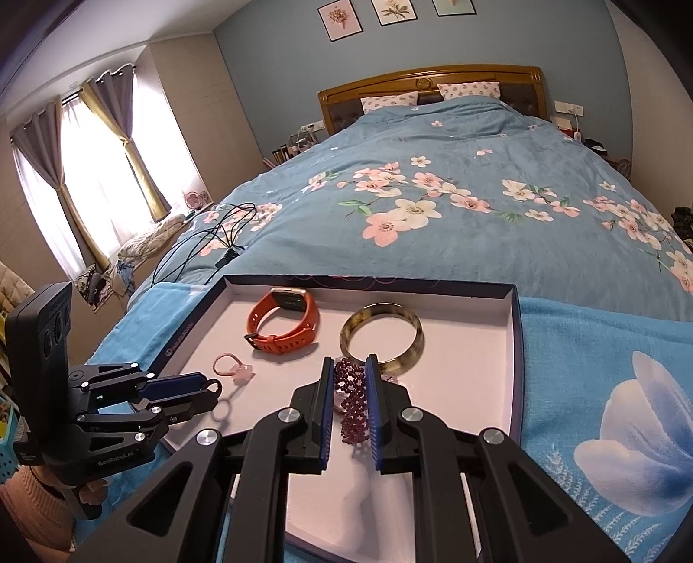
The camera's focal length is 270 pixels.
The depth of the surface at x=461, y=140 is 91.5 cm.
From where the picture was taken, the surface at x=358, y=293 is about 22.0 cm away.
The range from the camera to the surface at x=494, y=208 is 44.4 cm.
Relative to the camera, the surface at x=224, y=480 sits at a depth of 6.0 cm.
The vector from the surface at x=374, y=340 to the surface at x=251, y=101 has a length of 295.2 cm.
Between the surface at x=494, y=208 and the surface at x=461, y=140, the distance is 71.8 cm.
